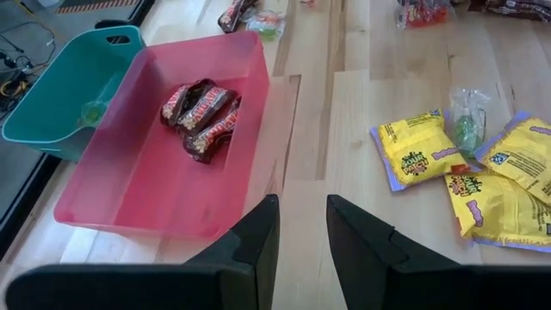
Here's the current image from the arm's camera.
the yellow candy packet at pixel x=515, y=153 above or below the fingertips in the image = Above.
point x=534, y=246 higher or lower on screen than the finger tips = Lower.
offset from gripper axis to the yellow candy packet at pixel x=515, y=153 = 19cm to the right, 2cm down.
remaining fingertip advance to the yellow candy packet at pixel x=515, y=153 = 13cm.
